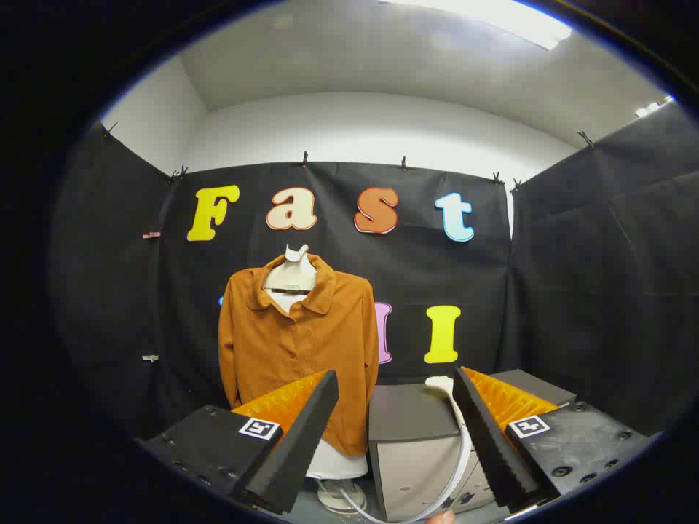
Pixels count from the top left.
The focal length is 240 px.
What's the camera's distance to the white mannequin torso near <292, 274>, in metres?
0.618 metres

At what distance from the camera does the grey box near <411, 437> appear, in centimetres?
34.1 centimetres

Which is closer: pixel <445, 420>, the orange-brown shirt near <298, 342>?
pixel <445, 420>

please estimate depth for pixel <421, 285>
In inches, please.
39.9 inches

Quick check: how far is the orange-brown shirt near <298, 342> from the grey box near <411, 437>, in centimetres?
36.5 centimetres

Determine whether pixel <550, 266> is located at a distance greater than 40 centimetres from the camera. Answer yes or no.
yes

